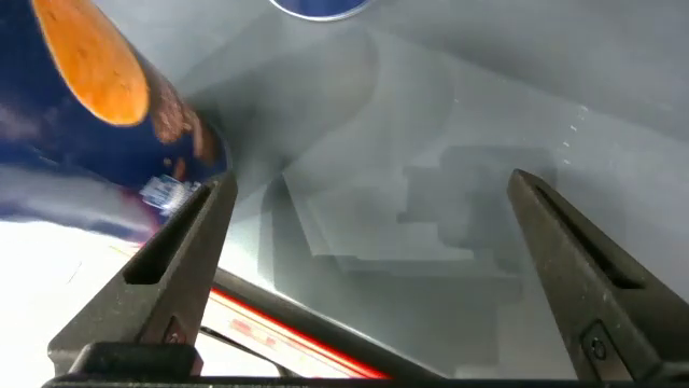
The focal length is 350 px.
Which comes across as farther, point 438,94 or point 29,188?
point 438,94

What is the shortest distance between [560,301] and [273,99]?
0.137m

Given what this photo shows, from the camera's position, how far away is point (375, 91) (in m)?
0.168

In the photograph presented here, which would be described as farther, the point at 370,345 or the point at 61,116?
the point at 370,345

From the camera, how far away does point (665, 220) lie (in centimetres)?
15.0

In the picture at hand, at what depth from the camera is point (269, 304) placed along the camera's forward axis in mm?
146

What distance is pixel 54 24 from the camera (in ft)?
0.231

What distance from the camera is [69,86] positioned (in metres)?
0.075

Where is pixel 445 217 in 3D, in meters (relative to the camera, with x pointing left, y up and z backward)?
(-0.043, -0.010, -0.151)

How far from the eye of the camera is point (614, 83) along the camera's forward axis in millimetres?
169

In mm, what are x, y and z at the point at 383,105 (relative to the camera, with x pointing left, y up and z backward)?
(-18, 42, -166)

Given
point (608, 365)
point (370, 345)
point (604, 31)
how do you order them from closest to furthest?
point (608, 365) < point (370, 345) < point (604, 31)

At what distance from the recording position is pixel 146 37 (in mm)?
186

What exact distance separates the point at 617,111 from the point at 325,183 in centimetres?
13.8

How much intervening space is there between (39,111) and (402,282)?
0.122 metres

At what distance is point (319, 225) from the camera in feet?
0.492

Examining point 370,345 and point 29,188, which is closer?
point 29,188

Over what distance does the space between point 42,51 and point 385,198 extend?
11.7cm

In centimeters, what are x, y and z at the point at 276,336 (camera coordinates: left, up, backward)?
(2.7, -5.7, -14.4)

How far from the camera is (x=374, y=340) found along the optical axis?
0.138 meters

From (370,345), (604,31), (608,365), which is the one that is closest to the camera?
(608,365)

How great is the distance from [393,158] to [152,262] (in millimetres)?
105

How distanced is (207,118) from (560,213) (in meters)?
0.147
